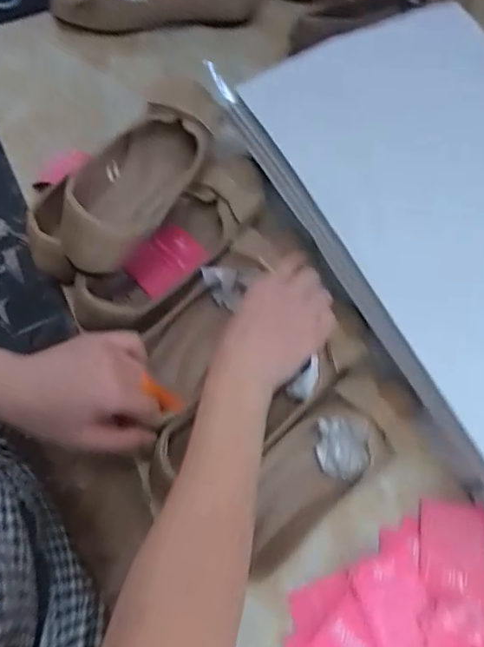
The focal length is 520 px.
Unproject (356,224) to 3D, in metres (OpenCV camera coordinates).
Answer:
(0.172, -0.149, 0.784)

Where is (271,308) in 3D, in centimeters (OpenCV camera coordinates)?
(2.5, -1.3, 44.8)

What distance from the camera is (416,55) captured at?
53.8 centimetres

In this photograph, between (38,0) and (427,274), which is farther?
(427,274)

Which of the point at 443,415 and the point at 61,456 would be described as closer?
the point at 443,415

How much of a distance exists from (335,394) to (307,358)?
4.4 cm

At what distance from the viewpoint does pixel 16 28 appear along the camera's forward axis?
2.027ft

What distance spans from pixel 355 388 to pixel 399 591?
170mm

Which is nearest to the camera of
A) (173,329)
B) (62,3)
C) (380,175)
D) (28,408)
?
(28,408)

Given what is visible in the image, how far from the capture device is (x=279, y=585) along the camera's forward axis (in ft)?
1.457

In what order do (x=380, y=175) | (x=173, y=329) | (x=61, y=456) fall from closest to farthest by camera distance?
(x=61, y=456), (x=173, y=329), (x=380, y=175)

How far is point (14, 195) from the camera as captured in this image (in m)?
0.561

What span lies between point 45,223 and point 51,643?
13.80 inches

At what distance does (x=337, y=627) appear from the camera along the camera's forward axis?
1.419 feet

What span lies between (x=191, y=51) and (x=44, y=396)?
47.1 centimetres

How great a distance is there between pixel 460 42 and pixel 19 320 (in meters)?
0.521

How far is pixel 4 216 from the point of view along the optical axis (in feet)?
1.809

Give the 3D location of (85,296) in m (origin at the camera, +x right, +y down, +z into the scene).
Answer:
(-0.136, -0.023, 0.455)

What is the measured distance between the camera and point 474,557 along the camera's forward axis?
44.5 centimetres

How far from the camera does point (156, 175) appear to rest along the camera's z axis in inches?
19.53

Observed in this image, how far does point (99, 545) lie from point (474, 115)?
59.4 cm

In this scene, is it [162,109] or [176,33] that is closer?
[162,109]

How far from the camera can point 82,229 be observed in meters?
0.412
